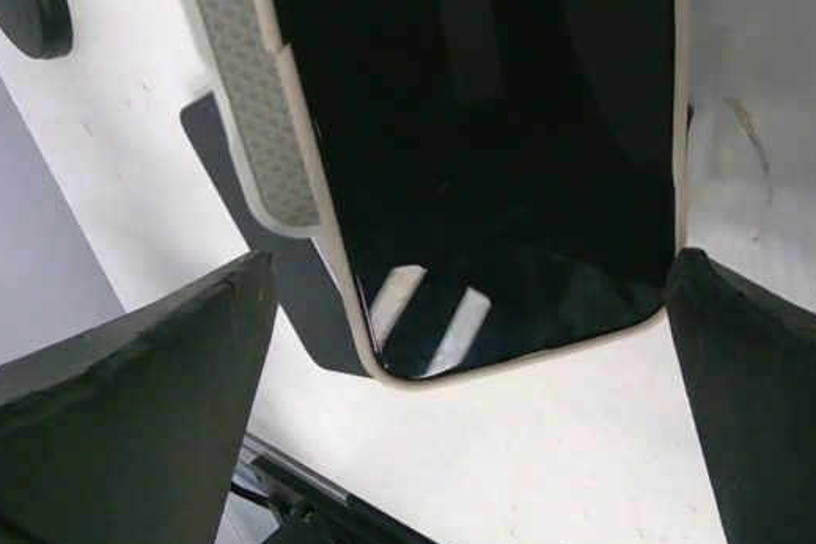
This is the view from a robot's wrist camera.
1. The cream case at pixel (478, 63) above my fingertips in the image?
Yes.
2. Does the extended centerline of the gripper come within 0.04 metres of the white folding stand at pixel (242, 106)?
No.
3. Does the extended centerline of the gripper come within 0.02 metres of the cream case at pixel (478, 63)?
No.
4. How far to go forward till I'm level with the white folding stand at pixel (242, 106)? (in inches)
0.4 inches.
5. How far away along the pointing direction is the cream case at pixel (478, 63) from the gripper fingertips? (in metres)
0.013 metres.
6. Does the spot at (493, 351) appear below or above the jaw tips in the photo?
Below.
